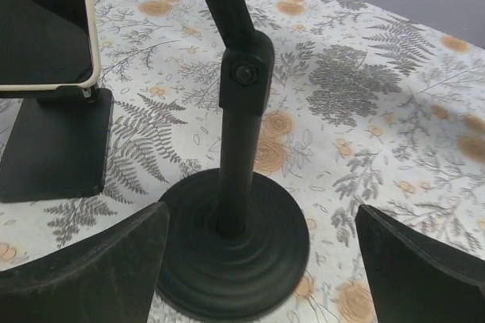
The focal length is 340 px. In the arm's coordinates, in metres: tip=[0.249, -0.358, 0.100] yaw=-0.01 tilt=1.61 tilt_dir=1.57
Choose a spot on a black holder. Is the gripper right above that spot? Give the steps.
Black holder: pixel (235, 260)
Spot straight below the gripper: (245, 283)
Gap right in the picture ≈ -0.007 m
Gap up in the picture ≈ 0.013 m
Picture right, in the arm's axes = (cos(yaw), sin(yaw)) = (cos(-0.01), sin(-0.01)) = (1.000, -0.010)
Picture up, in the arm's axes = (-sin(yaw), cos(yaw)) = (0.010, 1.000)
Move = gap right × picture right + gap up × picture up = -0.007 × (1.000, -0.010) + 0.013 × (0.010, 1.000) = (-0.007, 0.013) m
New position = tip + move = (0.249, -0.358) + (-0.007, 0.013) = (0.242, -0.345) m
Length of the move = √((-0.007)² + 0.013²) = 0.015 m
Lined up (within 0.02 m)? 0.015 < 0.02, so yes
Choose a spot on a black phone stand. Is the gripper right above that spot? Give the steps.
Black phone stand: pixel (54, 155)
Spot straight below the gripper: (245, 283)
Gap right in the picture ≈ -0.149 m
Gap up in the picture ≈ 0.091 m
Picture right, in the arm's axes = (cos(yaw), sin(yaw)) = (cos(-0.01), sin(-0.01)) = (1.000, -0.010)
Picture up, in the arm's axes = (-sin(yaw), cos(yaw)) = (0.010, 1.000)
Move = gap right × picture right + gap up × picture up = -0.149 × (1.000, -0.010) + 0.091 × (0.010, 1.000) = (-0.148, 0.092) m
New position = tip + move = (0.249, -0.358) + (-0.148, 0.092) = (0.101, -0.266) m
Length of the move = √((-0.148)² + 0.092²) = 0.174 m
Lined up (within 0.02 m)? 0.174 ≥ 0.02, so no
